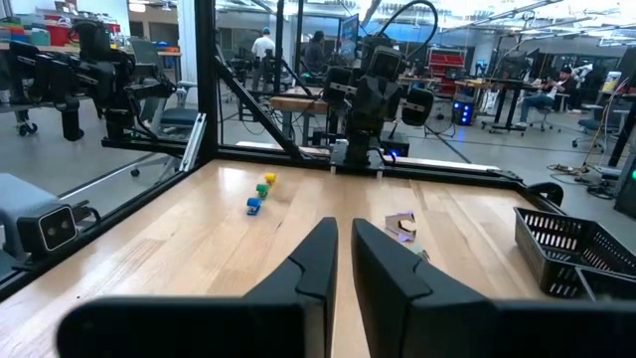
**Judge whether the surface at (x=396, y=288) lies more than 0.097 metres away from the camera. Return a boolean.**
False

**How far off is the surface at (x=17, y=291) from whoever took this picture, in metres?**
0.329 metres.

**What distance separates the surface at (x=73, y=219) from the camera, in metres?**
0.398 metres.

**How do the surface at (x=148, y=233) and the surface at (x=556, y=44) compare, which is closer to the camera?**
The surface at (x=148, y=233).

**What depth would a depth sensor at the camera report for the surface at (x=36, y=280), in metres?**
0.342 metres.

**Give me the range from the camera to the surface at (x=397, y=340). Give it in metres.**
0.066 metres.

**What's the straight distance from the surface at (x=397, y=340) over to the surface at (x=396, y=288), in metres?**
0.011 metres.

